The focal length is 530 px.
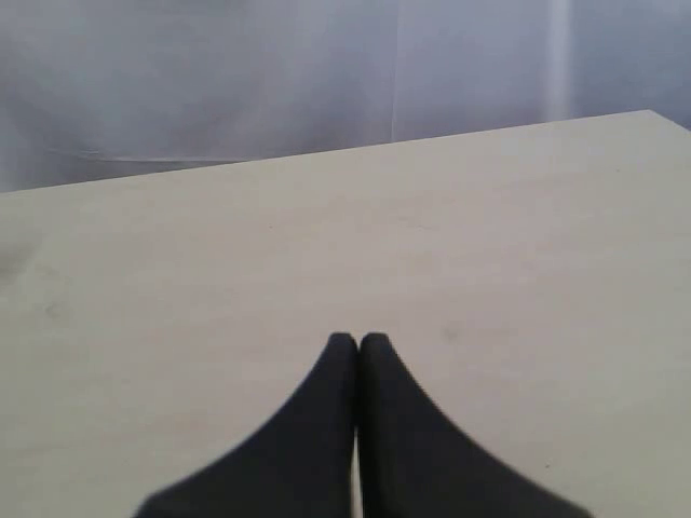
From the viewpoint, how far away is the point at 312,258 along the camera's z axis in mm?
473

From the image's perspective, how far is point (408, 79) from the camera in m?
0.751

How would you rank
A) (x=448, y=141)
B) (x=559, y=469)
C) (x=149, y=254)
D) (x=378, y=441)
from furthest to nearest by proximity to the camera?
(x=448, y=141)
(x=149, y=254)
(x=559, y=469)
(x=378, y=441)

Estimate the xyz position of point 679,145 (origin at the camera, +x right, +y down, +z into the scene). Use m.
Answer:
(0.354, -0.098, 0.568)

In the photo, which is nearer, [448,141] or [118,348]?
[118,348]

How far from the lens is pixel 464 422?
0.313 metres

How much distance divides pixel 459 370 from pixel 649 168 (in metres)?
0.335

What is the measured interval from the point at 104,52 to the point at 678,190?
2.320ft

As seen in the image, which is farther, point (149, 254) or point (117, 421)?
point (149, 254)

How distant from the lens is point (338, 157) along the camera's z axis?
25.50 inches

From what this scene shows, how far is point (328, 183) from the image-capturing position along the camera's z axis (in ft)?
1.940

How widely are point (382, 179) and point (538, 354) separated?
287mm

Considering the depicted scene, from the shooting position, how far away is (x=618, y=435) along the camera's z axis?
29.5cm

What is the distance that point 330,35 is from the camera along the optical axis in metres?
0.716

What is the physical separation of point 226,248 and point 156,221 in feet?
0.365

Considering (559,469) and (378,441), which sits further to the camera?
(559,469)

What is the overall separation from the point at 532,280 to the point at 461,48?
430 mm

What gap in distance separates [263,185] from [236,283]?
0.182 meters

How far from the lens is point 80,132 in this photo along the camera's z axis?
79.4 centimetres

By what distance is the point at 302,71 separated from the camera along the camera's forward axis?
743 millimetres

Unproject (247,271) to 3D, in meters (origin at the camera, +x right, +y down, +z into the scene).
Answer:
(-0.085, 0.030, 0.470)

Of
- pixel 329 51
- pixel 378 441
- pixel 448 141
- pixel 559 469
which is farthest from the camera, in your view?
pixel 329 51

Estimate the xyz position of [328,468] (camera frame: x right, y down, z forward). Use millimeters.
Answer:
(-2, 28, 65)
